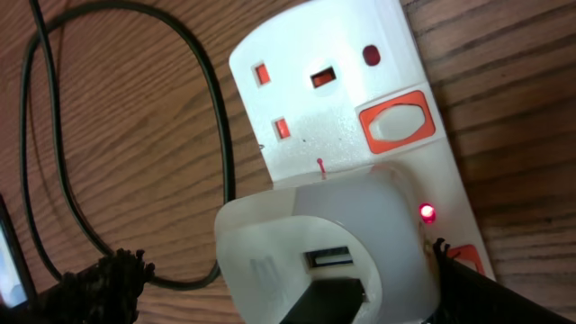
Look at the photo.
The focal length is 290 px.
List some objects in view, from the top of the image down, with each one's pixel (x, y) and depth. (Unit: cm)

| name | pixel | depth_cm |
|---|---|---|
| white power strip | [324, 85] | 10.1 |
| black cable | [218, 101] | 15.2 |

